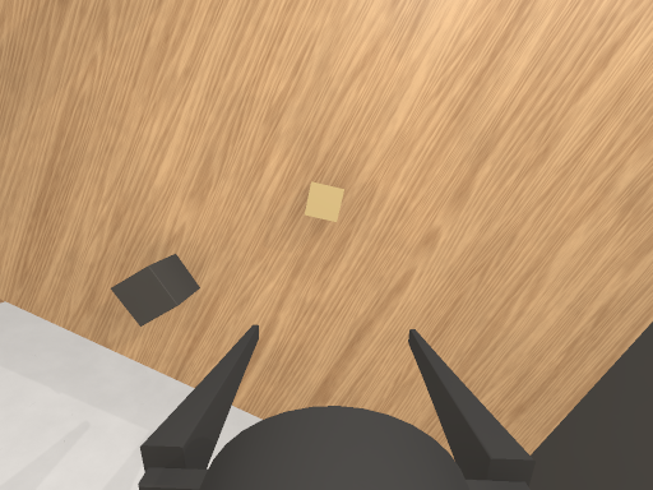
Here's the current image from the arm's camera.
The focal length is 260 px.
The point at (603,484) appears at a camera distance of 14 inches.
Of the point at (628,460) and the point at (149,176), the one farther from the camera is the point at (628,460).
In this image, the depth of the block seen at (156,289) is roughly 9 inches.
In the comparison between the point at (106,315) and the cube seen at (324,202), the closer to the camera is the cube seen at (324,202).
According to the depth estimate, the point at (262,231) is 11 inches from the camera.
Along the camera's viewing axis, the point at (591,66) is 9 inches out.
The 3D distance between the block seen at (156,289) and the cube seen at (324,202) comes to 7 inches.
